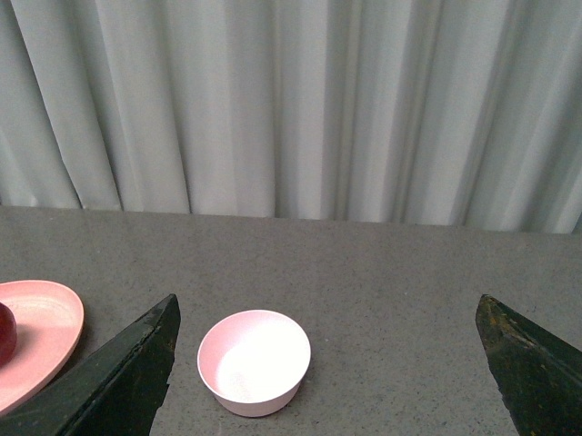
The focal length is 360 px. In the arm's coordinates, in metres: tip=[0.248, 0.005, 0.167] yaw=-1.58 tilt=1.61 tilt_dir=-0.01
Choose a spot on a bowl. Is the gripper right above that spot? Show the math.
Bowl: at (255, 362)
Where the gripper would land: below the picture
Error right in the picture ~ -0.057 m
Error up in the picture ~ 0.223 m
Picture right, in the arm's axes = (cos(yaw), sin(yaw)) = (cos(-1.58), sin(-1.58)) = (-0.009, -1.000)
Picture up, in the arm's axes = (-sin(yaw), cos(yaw)) = (1.000, -0.009)
Move = error right * picture right + error up * picture up = -0.057 * (-0.009, -1.000) + 0.223 * (1.000, -0.009) = (0.224, 0.055) m
New position = tip + move = (0.248, 0.005) + (0.224, 0.055) = (0.472, 0.060) m
Distance to move = sqrt(0.224**2 + 0.055**2) = 0.231 m
Lined up (within 0.02 m)? 0.231 >= 0.02, so no
